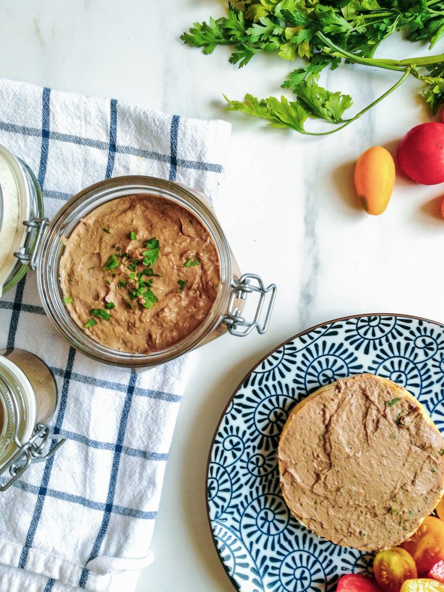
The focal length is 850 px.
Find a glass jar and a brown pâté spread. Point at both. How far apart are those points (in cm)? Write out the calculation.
Glass jar: pixel (218, 310), depth ≈ 44.3 cm
Brown pâté spread: pixel (139, 274), depth ≈ 45.2 cm
Difference across the image ≈ 4.6 cm
Depth difference = 45.2 - 44.3 = 0.9 cm
Distance = sqrt(difference across the image^2 + depth difference^2) = sqrt(4.6^2 + 0.9^2) = 4.7 cm
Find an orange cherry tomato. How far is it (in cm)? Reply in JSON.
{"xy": [374, 178], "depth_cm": 48.4}
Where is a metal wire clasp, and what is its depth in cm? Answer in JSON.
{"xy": [242, 294], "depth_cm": 45.9}
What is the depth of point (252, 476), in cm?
49.8
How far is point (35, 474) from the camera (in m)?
0.51
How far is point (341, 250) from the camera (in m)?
0.51
